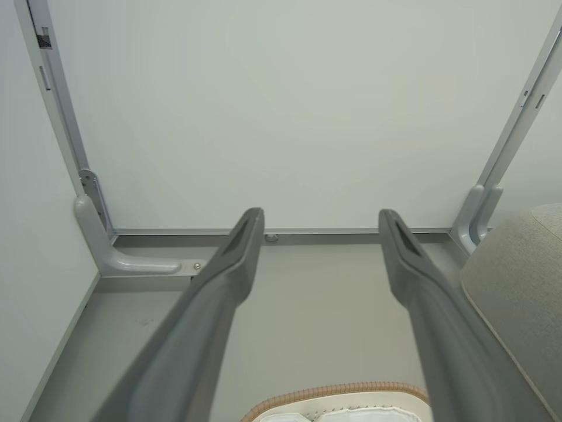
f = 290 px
What's the spatial distance between point (x=322, y=186) and point (x=413, y=396)? In centimeters, please.
=> 46cm.
What's the spatial distance between point (x=61, y=105) and point (x=196, y=245)? In centimeters, please.
=> 43cm.
What's the spatial distance between point (x=137, y=187) and point (x=460, y=249)? In centimeters, please.
=> 93cm.
